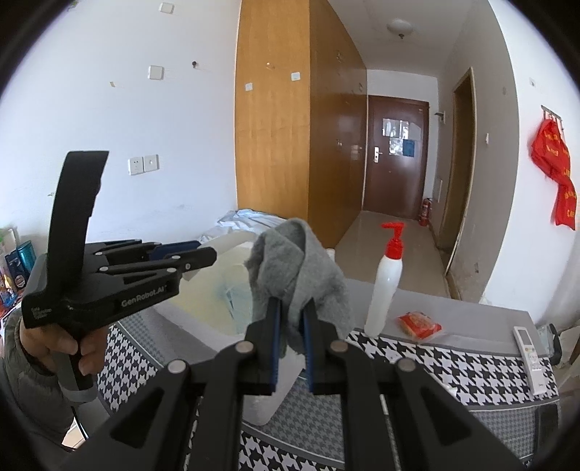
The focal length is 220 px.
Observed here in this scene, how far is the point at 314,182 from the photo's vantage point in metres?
1.445

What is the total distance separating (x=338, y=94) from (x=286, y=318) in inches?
80.87

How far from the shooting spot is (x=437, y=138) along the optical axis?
2.639m

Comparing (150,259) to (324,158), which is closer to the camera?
(150,259)

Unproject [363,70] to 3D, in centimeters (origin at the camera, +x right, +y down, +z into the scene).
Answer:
(108.6, -262.1, 239.6)

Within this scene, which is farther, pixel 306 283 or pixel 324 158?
pixel 324 158

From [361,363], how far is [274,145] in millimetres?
1485

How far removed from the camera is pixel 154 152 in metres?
0.940

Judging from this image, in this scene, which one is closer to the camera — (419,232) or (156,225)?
(156,225)

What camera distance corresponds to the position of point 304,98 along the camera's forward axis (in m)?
1.144

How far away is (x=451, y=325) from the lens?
344 mm

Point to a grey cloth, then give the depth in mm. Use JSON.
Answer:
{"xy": [297, 268], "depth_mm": 116}

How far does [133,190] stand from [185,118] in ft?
1.711

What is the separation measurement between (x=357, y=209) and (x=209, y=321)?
325.4cm

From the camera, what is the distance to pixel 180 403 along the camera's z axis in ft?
0.158

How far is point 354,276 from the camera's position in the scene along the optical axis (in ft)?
6.177

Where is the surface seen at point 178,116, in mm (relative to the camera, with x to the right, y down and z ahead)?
(-638, -745, 990)

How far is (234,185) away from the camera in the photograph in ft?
5.236

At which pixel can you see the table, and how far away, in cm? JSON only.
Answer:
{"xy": [435, 355], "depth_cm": 28.9}
